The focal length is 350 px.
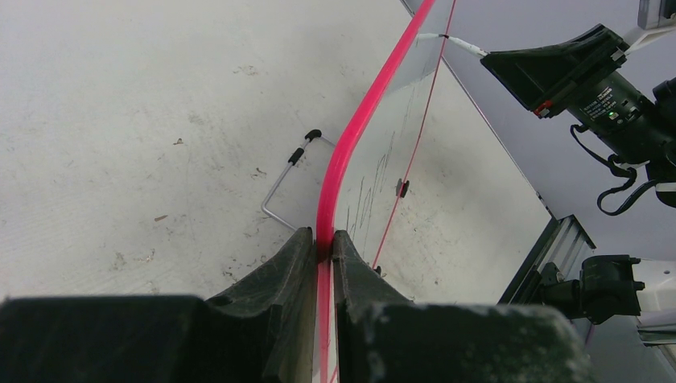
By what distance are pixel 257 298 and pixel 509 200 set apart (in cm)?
72.5

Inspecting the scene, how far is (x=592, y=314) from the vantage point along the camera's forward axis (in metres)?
0.528

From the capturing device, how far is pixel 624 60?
13.46 inches

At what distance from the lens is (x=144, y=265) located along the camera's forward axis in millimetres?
313

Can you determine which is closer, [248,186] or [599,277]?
[248,186]

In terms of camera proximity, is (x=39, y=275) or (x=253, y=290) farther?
(x=39, y=275)

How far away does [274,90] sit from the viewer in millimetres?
483

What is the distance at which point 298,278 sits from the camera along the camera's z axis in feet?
0.294

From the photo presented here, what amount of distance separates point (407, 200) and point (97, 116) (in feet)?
1.343

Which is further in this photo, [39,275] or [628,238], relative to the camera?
[628,238]

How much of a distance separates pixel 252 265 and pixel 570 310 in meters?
0.519

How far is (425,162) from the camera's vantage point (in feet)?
1.978

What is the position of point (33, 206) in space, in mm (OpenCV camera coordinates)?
(-258, 13, 289)

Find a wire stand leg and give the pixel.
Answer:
(275, 188)

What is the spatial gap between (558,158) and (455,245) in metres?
0.413

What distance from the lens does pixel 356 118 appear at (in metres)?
0.136

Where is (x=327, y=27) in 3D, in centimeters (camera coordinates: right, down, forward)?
(-1.8, -28.6, 61.1)

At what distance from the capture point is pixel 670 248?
71.2cm
